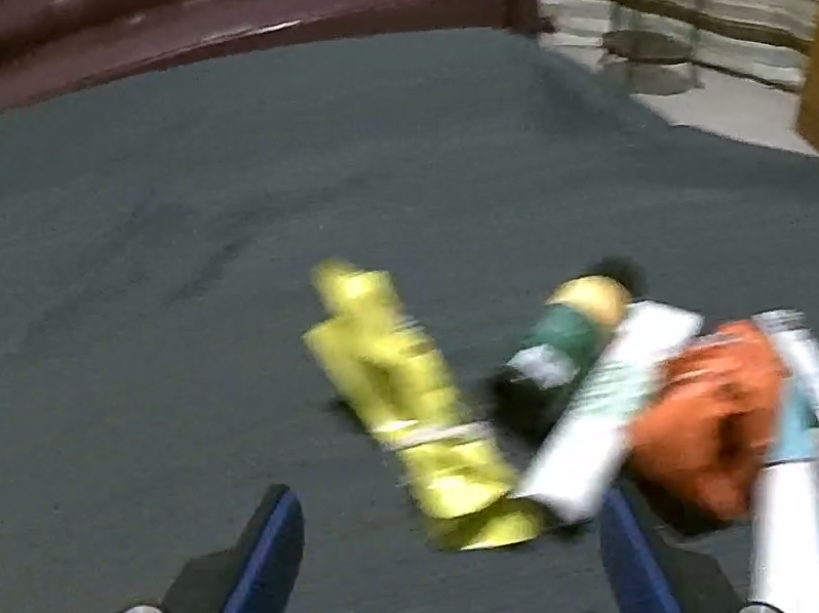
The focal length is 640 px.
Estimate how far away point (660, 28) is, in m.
1.796
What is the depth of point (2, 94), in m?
1.192
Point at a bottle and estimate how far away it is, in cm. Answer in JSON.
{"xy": [532, 390], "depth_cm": 17.1}
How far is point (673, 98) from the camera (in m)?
1.702
